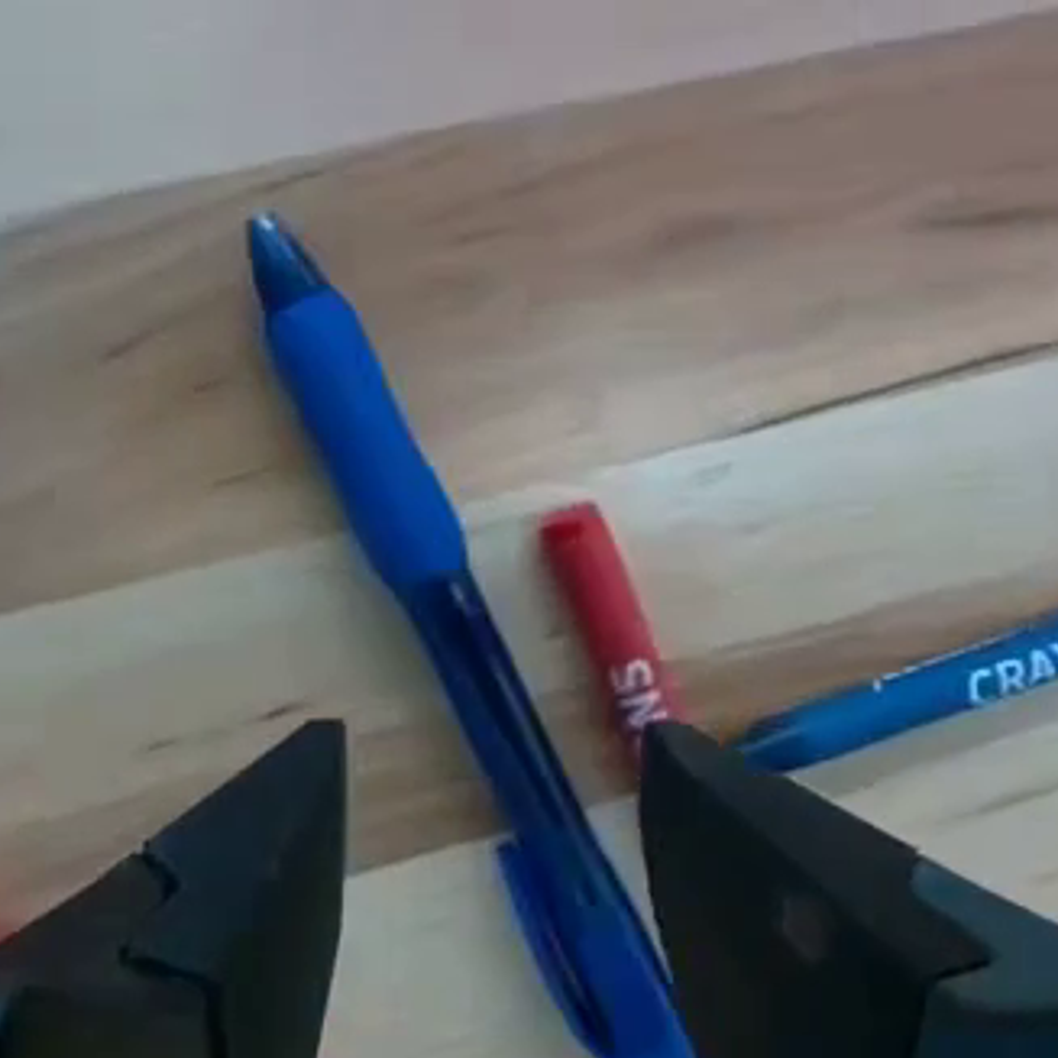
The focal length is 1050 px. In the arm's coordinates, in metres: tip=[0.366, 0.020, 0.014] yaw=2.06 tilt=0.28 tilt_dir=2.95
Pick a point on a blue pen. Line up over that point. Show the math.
Blue pen: pixel (441, 616)
Spot straight below the gripper: (464, 721)
Error right in the picture ≈ -0.003 m
Error up in the picture ≈ 0.014 m
Picture right, in the arm's axes = (cos(yaw), sin(yaw)) = (cos(2.06), sin(2.06)) = (-0.470, 0.883)
Picture up, in the arm's axes = (-sin(yaw), cos(yaw)) = (-0.883, -0.470)
Move = error right · picture right + error up · picture up = -0.003 · (-0.470, 0.883) + 0.014 · (-0.883, -0.470) = (-0.011, -0.009) m
Goal = tip + move = (0.366, 0.020) + (-0.011, -0.009) = (0.355, 0.011) m
Distance to move = √((-0.011)² + (-0.009)²) = 0.014 m
Lined up to begin with (within 0.02 m)? 0.014 < 0.02, so yes
